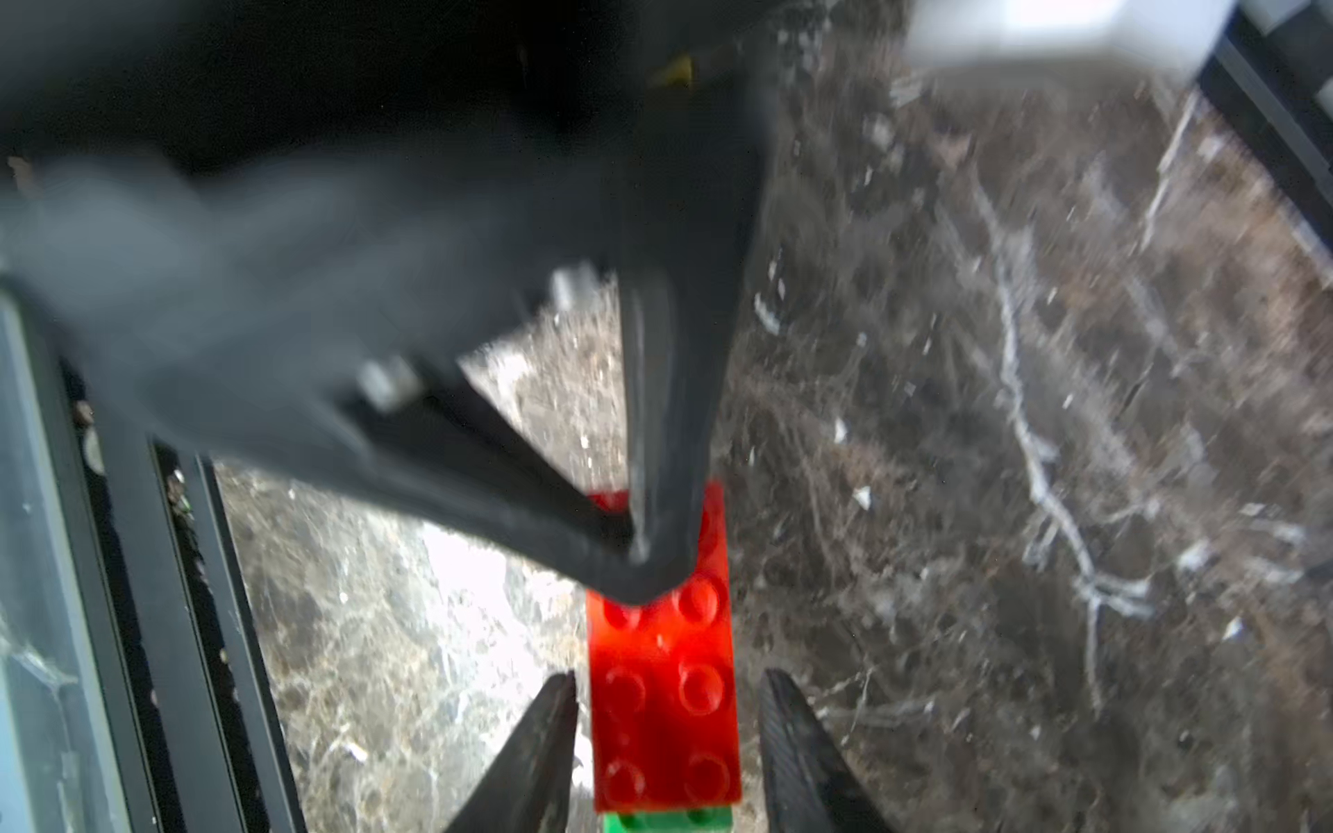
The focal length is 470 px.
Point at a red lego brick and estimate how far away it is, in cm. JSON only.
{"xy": [659, 649], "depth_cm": 9.7}
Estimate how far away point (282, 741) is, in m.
0.184
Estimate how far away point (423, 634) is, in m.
0.190
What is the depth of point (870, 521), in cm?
20.0
